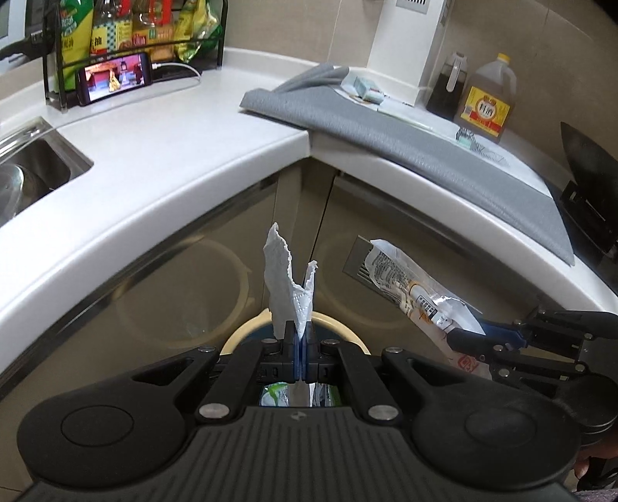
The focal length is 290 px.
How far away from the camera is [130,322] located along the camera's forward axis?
0.787ft

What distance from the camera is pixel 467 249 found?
33.3 centimetres

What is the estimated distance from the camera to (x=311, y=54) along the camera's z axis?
1.615 ft

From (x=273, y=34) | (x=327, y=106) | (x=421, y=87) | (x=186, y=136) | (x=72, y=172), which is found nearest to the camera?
(x=72, y=172)

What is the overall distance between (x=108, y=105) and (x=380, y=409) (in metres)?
0.544

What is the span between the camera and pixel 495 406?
0.173ft

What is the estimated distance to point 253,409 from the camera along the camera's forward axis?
0.060 meters

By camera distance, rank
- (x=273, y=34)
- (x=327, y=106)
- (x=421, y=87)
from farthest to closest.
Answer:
(x=421, y=87)
(x=273, y=34)
(x=327, y=106)

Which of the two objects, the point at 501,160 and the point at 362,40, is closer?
the point at 501,160

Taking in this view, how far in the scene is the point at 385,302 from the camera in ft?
1.542

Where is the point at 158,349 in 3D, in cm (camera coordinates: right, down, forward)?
(-17.2, 11.0, 30.5)

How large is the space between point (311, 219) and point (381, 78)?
1.581 ft

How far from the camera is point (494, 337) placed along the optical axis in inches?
6.65

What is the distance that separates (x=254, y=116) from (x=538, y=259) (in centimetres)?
40.9

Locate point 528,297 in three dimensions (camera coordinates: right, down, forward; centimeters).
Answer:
(31.1, 5.3, 30.4)

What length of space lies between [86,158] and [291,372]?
309 mm

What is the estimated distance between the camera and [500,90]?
0.503 m

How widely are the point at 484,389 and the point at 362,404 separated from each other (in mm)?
35

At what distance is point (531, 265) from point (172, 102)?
21.88 inches

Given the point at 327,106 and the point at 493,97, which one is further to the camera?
the point at 493,97

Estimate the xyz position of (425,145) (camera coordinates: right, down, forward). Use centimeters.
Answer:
(18.4, -16.9, 37.9)

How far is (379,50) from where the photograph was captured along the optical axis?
1.924 ft

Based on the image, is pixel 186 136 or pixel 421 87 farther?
pixel 421 87
